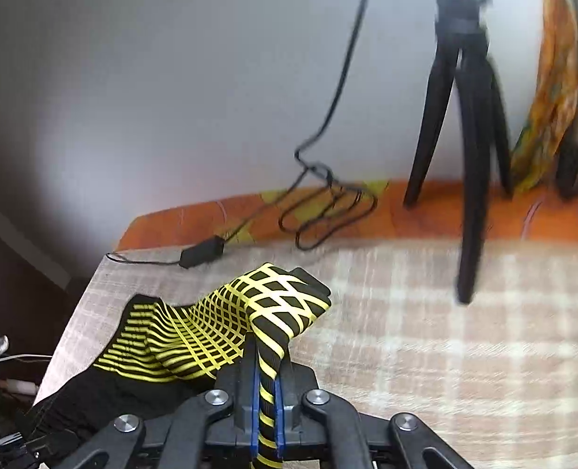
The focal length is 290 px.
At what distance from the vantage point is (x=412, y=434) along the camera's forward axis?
0.05 metres

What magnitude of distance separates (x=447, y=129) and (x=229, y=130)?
8.00 inches

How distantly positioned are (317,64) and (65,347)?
452 millimetres

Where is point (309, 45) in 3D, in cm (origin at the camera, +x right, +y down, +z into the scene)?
(1.9, -14.2, 18.5)

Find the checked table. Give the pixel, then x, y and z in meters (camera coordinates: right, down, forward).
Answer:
[444, 337], at (0.101, 0.062, 0.158)

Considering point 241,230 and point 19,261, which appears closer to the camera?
point 241,230

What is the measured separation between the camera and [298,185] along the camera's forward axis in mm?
312

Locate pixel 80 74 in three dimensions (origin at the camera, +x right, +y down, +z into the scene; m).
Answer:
(-0.230, -0.196, 0.234)

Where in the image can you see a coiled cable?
(327, 211)

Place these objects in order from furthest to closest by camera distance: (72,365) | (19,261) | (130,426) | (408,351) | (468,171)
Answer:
(19,261), (72,365), (408,351), (468,171), (130,426)

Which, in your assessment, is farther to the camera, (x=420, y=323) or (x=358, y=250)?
(x=358, y=250)

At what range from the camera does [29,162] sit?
0.42m

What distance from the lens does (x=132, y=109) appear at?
0.887 ft

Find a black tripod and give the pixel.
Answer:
[468, 126]

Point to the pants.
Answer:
(210, 333)

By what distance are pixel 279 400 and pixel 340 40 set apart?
0.721 ft

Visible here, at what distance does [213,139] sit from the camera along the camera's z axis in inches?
11.32

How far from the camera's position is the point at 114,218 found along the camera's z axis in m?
0.49

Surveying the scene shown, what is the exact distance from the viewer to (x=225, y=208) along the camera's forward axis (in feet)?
1.15

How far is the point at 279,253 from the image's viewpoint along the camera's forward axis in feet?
0.85

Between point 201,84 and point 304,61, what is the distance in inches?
3.83
